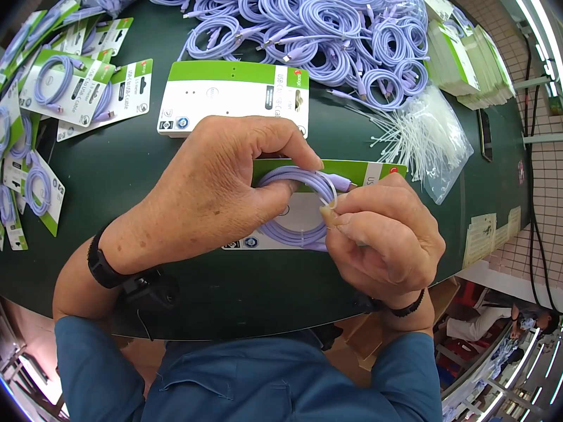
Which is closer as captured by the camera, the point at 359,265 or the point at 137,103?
the point at 359,265

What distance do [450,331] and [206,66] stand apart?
235.3 centimetres

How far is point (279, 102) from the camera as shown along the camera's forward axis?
0.773ft

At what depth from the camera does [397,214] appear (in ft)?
0.381

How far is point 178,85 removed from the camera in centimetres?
20.7

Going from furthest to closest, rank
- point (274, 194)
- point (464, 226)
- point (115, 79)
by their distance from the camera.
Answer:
point (464, 226) → point (115, 79) → point (274, 194)

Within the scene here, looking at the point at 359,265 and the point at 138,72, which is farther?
the point at 138,72

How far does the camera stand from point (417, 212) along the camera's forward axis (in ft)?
0.377

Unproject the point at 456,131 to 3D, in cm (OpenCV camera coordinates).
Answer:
(36.6, -16.6, 31.8)

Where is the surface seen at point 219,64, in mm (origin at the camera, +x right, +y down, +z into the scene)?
(-78, -181, 215)

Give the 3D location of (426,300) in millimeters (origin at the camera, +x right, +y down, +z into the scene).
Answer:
(232, 145, 268)

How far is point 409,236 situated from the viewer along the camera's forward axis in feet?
0.330

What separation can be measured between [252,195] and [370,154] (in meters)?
0.245

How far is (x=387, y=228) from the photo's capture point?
10.7cm

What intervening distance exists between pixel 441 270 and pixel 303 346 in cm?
35.7

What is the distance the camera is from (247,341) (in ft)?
0.913

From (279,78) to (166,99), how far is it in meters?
0.141

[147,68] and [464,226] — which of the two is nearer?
[147,68]

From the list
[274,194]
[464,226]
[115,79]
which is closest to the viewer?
[274,194]

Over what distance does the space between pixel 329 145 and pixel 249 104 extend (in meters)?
0.129

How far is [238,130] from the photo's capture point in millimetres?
110

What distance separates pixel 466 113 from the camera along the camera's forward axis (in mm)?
375

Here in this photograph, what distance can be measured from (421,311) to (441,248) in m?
0.226
